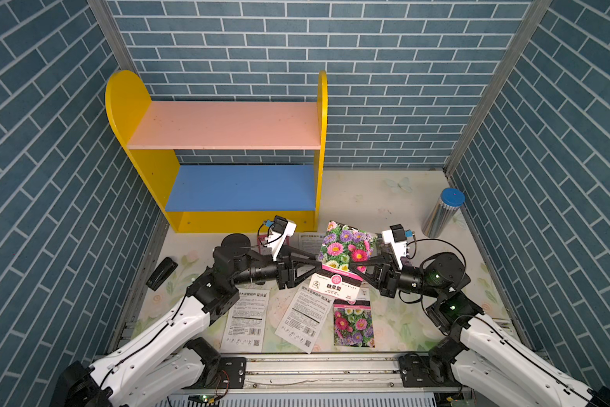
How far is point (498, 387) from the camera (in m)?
0.555
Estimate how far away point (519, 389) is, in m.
0.533
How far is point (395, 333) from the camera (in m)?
0.822
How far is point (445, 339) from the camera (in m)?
0.697
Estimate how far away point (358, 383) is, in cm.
74.4
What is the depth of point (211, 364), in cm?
64.9
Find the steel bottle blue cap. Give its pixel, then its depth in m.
(444, 208), 0.901 m
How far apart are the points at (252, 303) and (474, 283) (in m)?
0.709
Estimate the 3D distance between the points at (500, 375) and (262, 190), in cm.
74.8
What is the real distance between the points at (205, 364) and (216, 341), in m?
0.175
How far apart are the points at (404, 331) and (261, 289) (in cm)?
44.1
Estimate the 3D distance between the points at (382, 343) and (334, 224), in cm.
41.5
